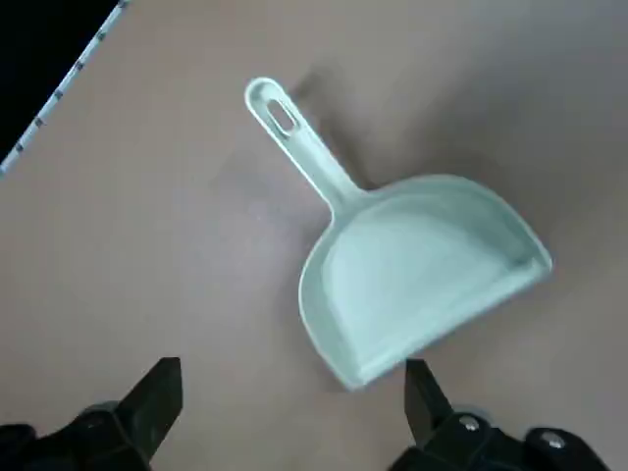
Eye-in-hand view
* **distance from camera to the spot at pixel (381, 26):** 14.0 inches.
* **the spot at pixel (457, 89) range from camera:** 14.0 inches.
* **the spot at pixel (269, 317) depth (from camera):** 16.3 inches.
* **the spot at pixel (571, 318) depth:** 14.8 inches.
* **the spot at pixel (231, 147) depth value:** 15.4 inches.
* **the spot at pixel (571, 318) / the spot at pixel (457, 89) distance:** 9.9 inches.
